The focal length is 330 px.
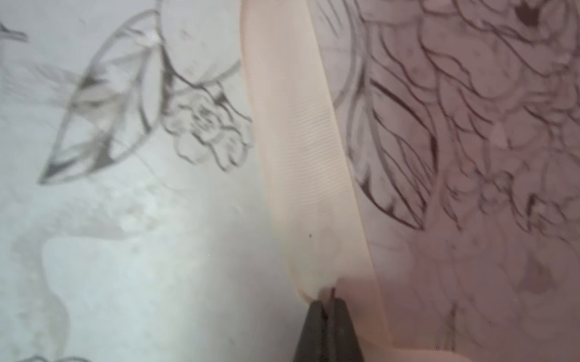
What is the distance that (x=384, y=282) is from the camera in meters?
0.102

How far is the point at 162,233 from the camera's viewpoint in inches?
3.93

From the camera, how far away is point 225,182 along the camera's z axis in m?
0.098

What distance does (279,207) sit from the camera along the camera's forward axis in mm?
99

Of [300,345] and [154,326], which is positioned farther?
[154,326]

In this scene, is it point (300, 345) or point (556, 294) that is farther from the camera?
point (556, 294)

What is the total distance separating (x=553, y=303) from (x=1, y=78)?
0.171 meters

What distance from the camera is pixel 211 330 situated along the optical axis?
104 mm

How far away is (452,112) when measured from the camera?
94mm

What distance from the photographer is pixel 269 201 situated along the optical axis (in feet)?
0.323

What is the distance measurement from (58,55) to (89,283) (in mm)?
58

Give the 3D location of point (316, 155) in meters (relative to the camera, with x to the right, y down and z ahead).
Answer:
(0.008, -0.007, 0.096)

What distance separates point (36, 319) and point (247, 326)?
56 mm

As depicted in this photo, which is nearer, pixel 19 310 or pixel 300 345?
pixel 300 345

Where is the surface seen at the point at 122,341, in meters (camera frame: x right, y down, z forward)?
(-0.045, 0.041, 0.105)

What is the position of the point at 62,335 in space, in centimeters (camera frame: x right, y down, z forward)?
(-6.1, 3.8, 10.4)

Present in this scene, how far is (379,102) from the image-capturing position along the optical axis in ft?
0.308

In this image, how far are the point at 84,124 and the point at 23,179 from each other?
0.021m

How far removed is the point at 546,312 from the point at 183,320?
4.38 inches

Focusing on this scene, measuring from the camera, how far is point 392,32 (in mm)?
90
